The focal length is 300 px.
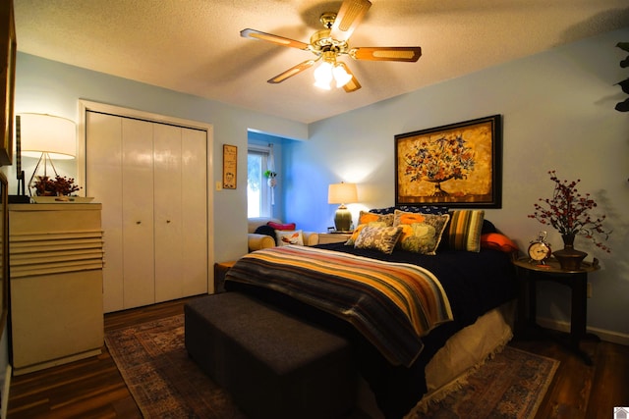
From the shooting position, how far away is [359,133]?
13.1 ft

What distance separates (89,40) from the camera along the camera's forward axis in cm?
229

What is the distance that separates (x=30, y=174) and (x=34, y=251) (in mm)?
1007

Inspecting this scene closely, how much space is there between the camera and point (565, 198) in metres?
2.27

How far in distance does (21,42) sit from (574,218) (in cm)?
444

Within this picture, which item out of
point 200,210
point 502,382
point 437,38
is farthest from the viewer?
point 200,210

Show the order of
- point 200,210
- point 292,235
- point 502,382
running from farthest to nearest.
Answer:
point 292,235
point 200,210
point 502,382

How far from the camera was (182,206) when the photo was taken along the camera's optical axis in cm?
337

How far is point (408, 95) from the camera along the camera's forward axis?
3418 mm

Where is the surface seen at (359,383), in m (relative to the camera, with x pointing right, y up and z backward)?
(0.23, -0.88, -1.50)

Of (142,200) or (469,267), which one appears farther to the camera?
(142,200)

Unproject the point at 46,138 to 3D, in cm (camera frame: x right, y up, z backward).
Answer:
(-199, 53, -220)

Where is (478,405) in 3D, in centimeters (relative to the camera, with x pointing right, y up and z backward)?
(85, -103, -155)

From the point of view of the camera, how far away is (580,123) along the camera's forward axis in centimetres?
234

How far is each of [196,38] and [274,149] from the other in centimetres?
301

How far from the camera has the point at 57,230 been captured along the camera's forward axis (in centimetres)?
203

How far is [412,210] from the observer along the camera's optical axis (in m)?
2.97

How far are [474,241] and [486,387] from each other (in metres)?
1.14

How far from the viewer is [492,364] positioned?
1.96m

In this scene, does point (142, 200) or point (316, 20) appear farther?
point (142, 200)

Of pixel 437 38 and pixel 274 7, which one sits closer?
pixel 274 7

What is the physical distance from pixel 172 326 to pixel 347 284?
187cm

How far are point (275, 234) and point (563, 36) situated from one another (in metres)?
3.66
